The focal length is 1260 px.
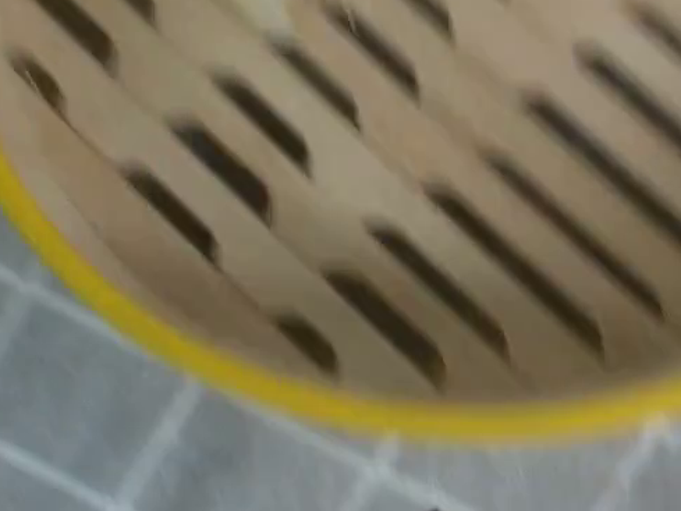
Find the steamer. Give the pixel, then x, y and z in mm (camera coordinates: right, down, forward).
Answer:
(460, 412), at (21, 28, 227)

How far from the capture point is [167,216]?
27.1cm

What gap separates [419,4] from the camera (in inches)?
10.73

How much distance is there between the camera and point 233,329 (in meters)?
0.263

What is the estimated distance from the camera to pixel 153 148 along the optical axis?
0.882 feet

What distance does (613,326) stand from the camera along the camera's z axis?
0.854 feet

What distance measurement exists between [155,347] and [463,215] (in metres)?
0.076

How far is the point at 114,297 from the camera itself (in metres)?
0.237

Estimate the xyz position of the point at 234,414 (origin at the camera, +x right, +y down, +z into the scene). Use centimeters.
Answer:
(-2.5, 3.7, 29.4)

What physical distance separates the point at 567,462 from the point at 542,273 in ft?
0.159

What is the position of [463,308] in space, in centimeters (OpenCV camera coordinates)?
(2.6, 1.1, 27.0)

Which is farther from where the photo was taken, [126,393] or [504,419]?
[126,393]

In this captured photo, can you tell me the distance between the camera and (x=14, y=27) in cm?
26.5

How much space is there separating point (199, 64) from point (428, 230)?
0.199 feet

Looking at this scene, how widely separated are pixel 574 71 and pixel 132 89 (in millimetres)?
93

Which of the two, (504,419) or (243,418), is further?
(243,418)

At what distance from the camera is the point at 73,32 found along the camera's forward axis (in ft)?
0.901

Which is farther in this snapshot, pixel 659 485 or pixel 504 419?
pixel 659 485
